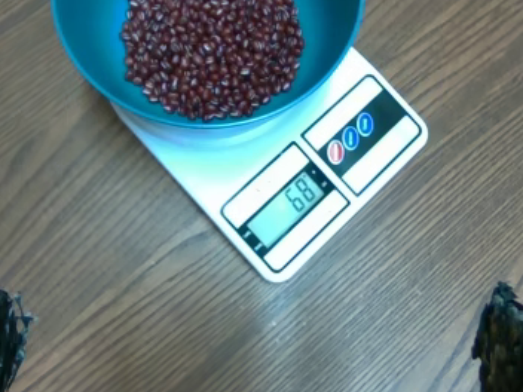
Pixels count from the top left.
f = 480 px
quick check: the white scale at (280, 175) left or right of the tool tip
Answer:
Right.
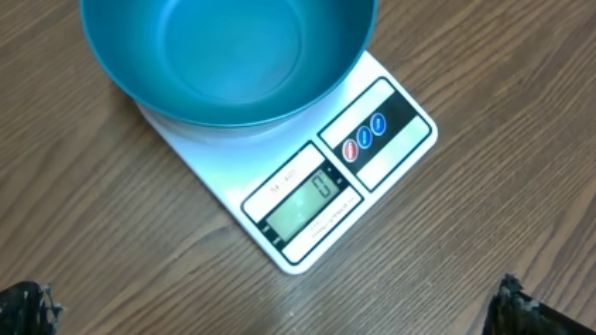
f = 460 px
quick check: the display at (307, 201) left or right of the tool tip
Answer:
Right.
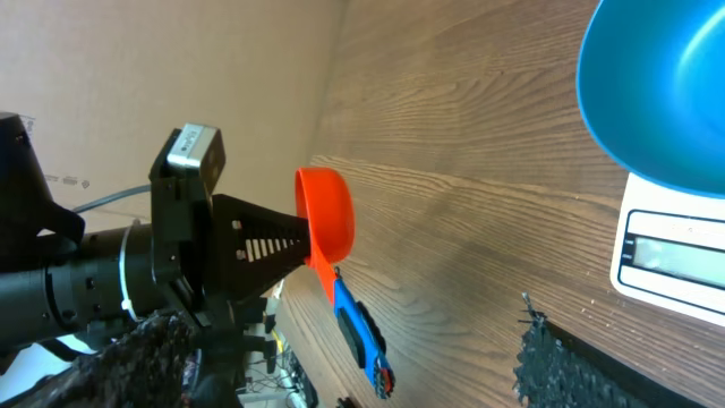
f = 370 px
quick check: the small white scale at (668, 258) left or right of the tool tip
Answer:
Right.
